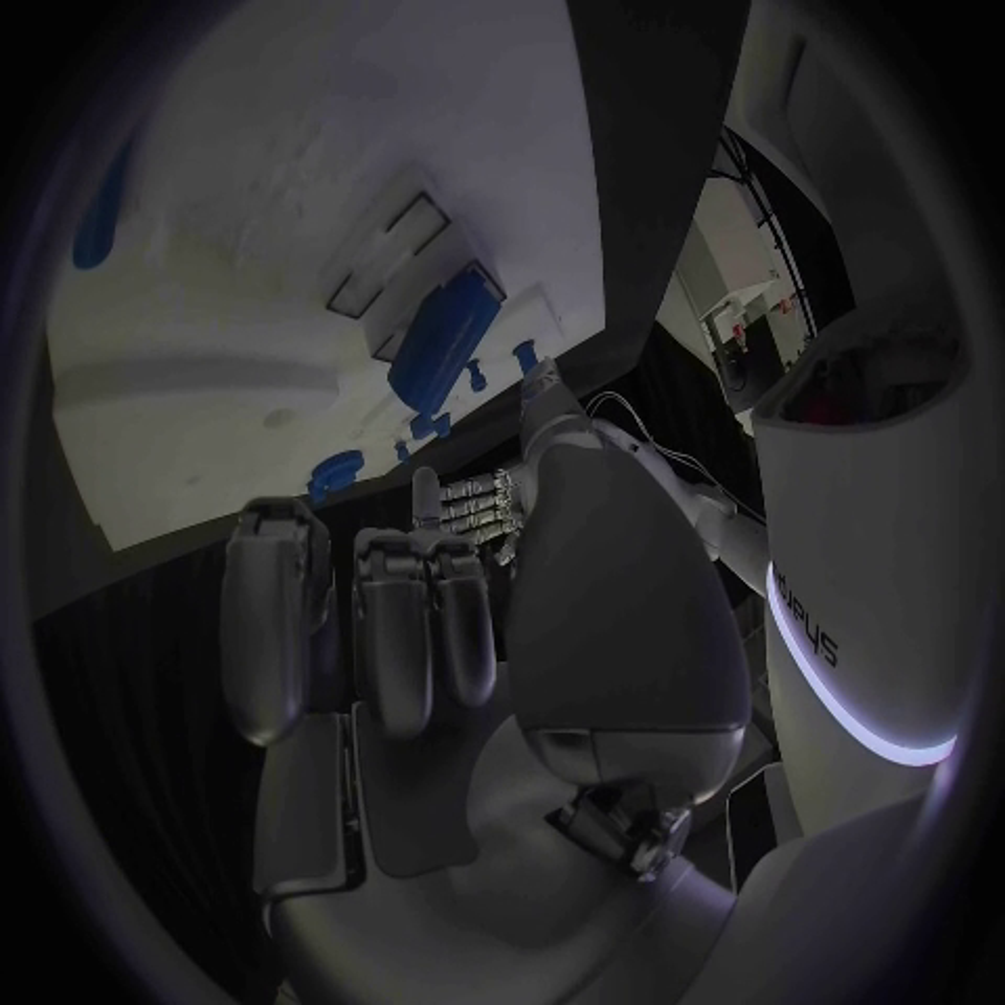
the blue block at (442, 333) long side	62 millimetres
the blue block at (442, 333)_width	31 millimetres
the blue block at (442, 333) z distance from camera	115 millimetres
